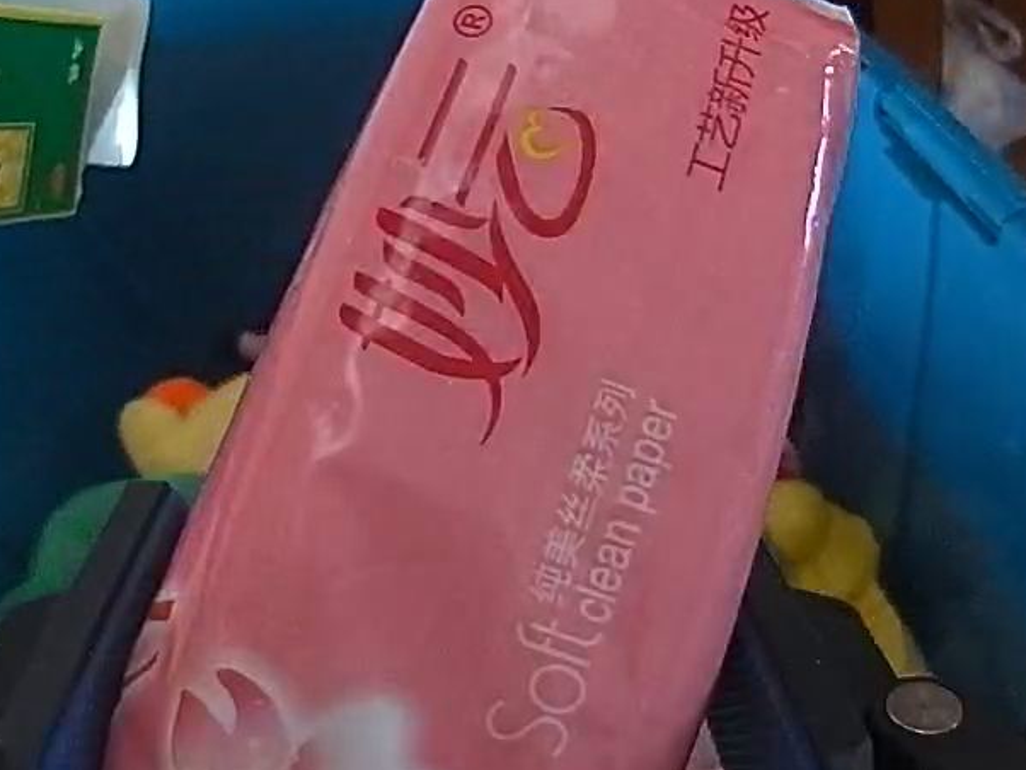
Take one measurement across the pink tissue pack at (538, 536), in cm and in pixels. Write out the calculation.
Physical size ≈ 4.8 cm
Endpoints: (233, 424), (733, 609)
Size in pixels = √((733 - 233)² + (609 - 424)²) = 533 px
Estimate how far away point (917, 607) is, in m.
0.36
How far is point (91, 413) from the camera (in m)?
0.53
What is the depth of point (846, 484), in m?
0.41
